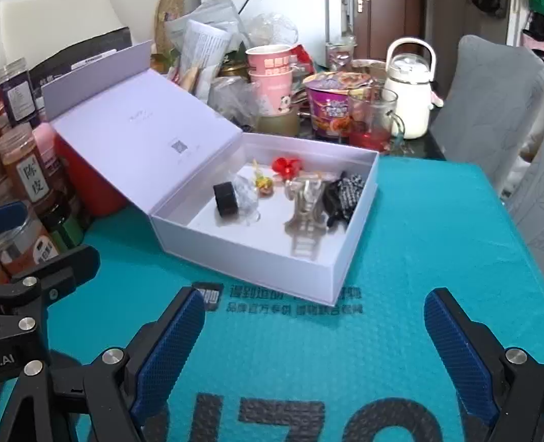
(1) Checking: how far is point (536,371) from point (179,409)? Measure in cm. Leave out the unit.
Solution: 26.4
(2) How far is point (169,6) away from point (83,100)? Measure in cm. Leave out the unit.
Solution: 43.5
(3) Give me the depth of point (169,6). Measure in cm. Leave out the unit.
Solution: 63.5
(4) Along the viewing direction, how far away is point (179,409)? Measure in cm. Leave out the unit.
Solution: 23.2
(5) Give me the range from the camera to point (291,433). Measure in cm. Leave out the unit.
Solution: 20.9
